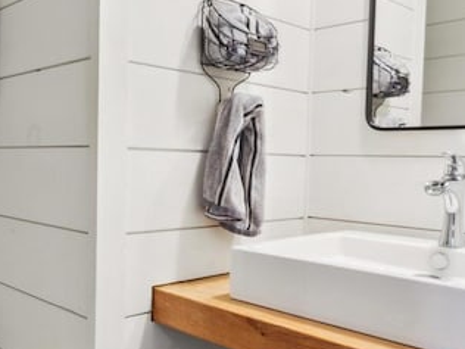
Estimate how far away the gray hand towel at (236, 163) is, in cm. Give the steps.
Opposite edges: (237, 89), (231, 232)
Physical size ≈ 32.8 cm
Size in pixels = √((237 - 231)² + (232 - 89)²) = 143 px
Focal length ≈ 590 px
Depth = focal length × physical size / size in pixels = 590 × 32.8 / 143 = 135.3 cm
